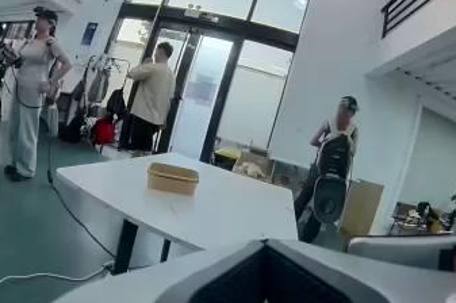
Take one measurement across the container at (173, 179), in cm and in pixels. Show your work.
True size ≈ 14.5 cm
Edge pixels: (148, 174), (196, 184)
Apparent size = sqrt((196 - 148)^2 + (184 - 174)^2) = 49 px
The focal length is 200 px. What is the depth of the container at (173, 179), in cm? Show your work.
Depth = focal length * true size / apparent size = 200 * 14.5 / 49 = 59.2 cm
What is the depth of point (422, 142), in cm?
298.8
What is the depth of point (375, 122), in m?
2.955
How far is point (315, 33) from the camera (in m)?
2.978
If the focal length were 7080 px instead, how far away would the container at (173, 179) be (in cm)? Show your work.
Depth = focal length * true size / apparent size = 7080 * 14.5 / 49 = 2095.1 cm
